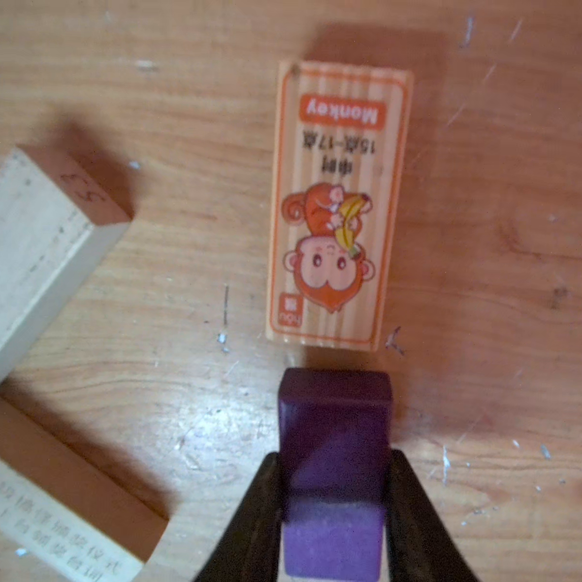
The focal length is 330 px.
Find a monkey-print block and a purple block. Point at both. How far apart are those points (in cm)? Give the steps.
Monkey-print block: pixel (343, 105), depth ≈ 6.9 cm
Purple block: pixel (333, 407), depth ≈ 8.2 cm
Offset in the image plane ≈ 6.4 cm
Depth offset = 8.2 − 6.9 = 1.3 cm
Total distance = √(offset in the image plane² + depth offset²) = √(6.4² + 1.3²) = 6.5 cm
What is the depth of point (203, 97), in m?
0.084
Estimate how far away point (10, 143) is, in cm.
9.1
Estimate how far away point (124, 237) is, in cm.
9.5
